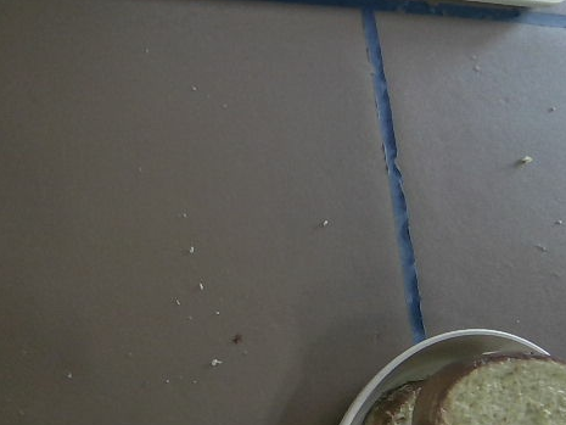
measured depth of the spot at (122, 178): 27.5 cm.
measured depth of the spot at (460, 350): 31.2 cm.
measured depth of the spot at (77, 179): 26.6 cm.
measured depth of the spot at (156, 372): 26.4 cm.
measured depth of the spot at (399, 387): 29.5 cm.
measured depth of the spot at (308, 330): 30.1 cm.
